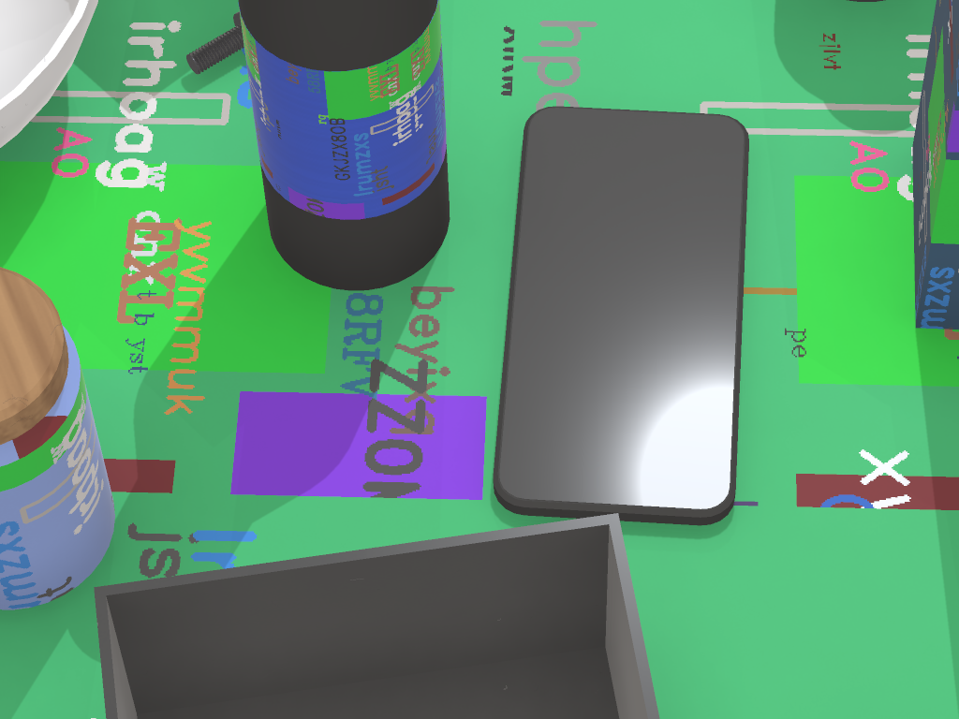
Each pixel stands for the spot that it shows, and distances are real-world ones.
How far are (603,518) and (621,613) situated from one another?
0.089 ft

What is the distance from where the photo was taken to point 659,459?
3.113 feet

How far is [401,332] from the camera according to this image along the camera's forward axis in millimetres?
986

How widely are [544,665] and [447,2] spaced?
0.854 feet

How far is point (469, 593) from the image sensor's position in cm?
87.9

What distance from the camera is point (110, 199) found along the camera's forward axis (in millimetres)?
1017

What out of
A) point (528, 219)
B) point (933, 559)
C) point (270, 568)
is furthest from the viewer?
point (528, 219)

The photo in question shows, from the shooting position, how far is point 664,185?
100.5 centimetres

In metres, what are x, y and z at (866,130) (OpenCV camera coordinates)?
(0.130, -0.077, 1.026)

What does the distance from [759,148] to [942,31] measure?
0.349ft

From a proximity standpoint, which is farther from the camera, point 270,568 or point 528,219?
point 528,219

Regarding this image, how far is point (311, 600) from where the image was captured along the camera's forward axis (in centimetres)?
86.9

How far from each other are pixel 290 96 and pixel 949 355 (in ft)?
0.751

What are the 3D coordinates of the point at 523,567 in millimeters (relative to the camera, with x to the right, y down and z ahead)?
(13, 59, 871)

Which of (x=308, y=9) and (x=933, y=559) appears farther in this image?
(x=933, y=559)

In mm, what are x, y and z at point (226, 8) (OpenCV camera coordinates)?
(-88, -121, 1060)

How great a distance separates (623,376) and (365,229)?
0.094 m

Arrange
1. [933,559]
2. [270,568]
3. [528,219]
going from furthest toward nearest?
[528,219] → [933,559] → [270,568]

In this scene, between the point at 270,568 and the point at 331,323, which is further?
the point at 331,323

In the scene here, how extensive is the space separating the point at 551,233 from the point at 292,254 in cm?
8.4

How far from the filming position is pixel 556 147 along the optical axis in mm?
1015

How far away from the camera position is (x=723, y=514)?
942 mm

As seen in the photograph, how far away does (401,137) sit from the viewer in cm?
93.5
